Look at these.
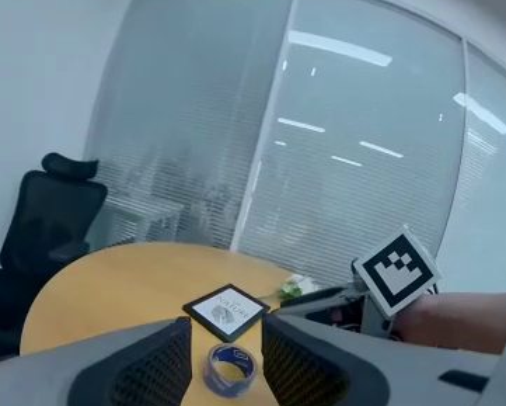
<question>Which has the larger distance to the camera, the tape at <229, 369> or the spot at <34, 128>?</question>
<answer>The spot at <34, 128></answer>
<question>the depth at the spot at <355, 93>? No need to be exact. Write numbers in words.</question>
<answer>Nine hundred sixty-two millimetres</answer>
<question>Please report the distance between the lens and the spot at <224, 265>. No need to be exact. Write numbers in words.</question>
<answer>Eight hundred twenty-six millimetres</answer>
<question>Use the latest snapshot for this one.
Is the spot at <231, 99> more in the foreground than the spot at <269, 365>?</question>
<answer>No</answer>
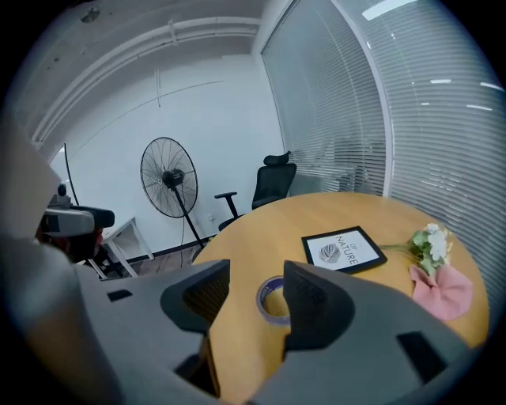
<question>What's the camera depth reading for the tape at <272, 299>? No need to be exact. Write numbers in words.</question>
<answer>Two hundred eleven millimetres</answer>
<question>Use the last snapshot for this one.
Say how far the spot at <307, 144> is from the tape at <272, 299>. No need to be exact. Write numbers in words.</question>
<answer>One thousand one hundred nineteen millimetres</answer>
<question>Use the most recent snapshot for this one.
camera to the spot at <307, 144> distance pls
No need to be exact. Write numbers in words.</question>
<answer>Nine hundred forty-nine millimetres</answer>
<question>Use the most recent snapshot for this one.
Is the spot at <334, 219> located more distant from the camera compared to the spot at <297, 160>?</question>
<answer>No</answer>
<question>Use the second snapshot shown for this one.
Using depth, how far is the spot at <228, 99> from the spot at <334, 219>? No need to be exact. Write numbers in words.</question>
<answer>One thousand six hundred twenty-eight millimetres</answer>
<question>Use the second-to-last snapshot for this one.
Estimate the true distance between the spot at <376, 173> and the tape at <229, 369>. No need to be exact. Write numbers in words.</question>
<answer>One thousand twelve millimetres</answer>
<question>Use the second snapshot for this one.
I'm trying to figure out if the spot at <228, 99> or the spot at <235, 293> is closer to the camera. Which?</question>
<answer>The spot at <235, 293></answer>
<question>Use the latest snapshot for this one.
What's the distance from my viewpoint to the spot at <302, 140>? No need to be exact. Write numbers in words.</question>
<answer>Nine hundred seventy millimetres</answer>
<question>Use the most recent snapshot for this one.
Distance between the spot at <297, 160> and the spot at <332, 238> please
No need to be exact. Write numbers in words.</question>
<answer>One thousand thirty-four millimetres</answer>
